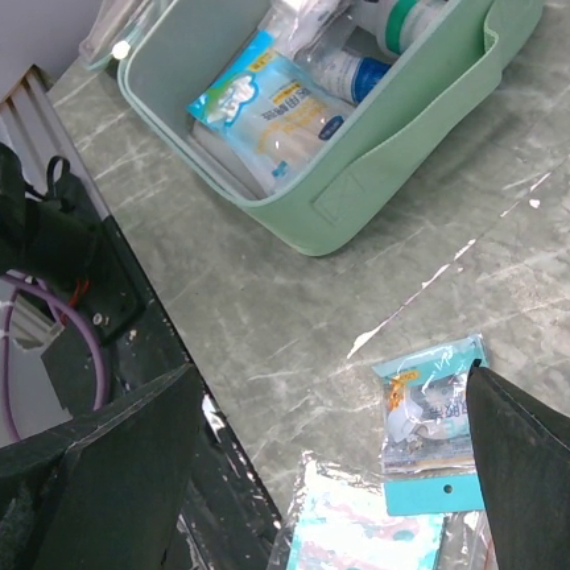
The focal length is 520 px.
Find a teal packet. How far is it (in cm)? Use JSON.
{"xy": [428, 451], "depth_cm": 30.4}
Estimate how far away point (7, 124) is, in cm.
60.4
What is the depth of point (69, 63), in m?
0.621
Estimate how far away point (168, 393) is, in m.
0.122
